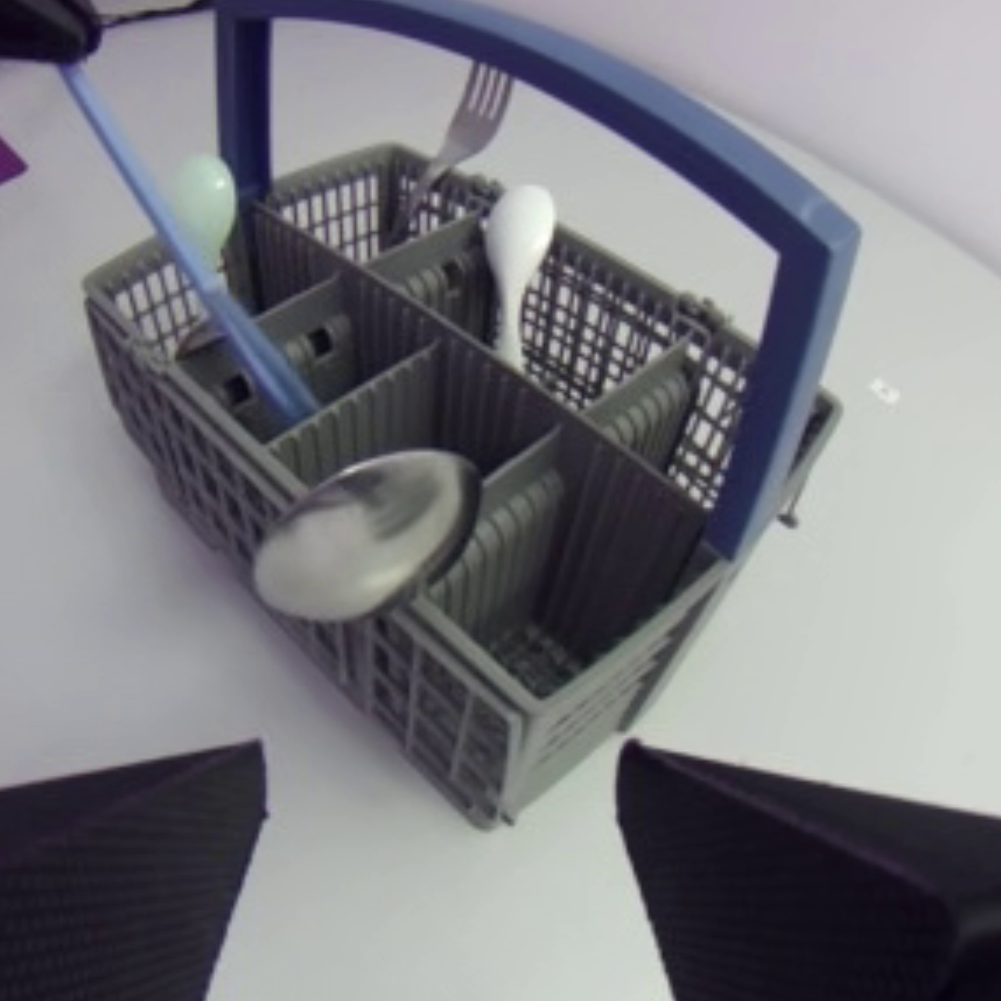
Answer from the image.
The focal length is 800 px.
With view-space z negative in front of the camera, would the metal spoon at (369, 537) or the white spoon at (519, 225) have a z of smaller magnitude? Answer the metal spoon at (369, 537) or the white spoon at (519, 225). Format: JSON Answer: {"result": "the metal spoon"}
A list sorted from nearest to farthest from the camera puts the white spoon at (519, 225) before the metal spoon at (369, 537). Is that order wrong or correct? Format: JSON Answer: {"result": "wrong"}
